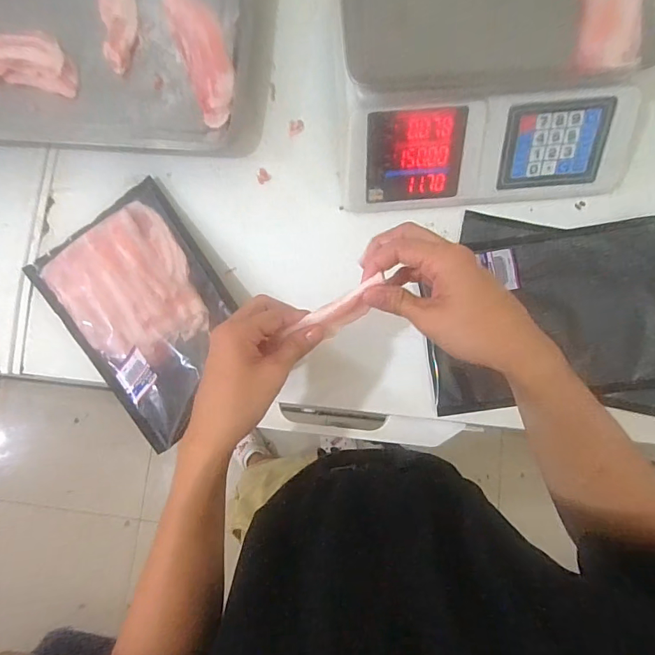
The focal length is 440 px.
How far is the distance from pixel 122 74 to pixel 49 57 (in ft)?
0.300

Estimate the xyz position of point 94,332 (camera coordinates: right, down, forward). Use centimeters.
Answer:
(-28.4, 0.7, 52.0)

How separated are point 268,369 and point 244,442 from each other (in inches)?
44.16

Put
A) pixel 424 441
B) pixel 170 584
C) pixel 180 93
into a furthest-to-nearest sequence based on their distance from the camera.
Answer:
pixel 180 93 → pixel 424 441 → pixel 170 584

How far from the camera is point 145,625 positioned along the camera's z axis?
34.0 cm

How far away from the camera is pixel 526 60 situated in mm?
509

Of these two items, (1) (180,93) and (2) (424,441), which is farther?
(1) (180,93)

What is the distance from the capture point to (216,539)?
38.4 cm

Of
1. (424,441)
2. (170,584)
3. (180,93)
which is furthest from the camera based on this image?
(180,93)

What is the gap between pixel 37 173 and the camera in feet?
1.873

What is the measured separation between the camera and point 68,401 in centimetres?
150.3

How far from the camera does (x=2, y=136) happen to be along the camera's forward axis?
0.582 m

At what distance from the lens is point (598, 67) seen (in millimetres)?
505

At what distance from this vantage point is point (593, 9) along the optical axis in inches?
19.99

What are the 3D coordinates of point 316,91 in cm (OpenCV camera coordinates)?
(-1.7, -30.3, 60.0)

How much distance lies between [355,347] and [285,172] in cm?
24.6

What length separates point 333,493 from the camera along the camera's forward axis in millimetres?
473

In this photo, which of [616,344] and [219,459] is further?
[616,344]

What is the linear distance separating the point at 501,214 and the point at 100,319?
0.513 meters

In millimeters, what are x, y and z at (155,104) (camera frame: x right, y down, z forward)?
(-229, -291, 593)

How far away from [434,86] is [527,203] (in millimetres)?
185

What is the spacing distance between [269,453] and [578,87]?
48.67 inches

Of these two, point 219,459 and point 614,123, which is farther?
point 614,123
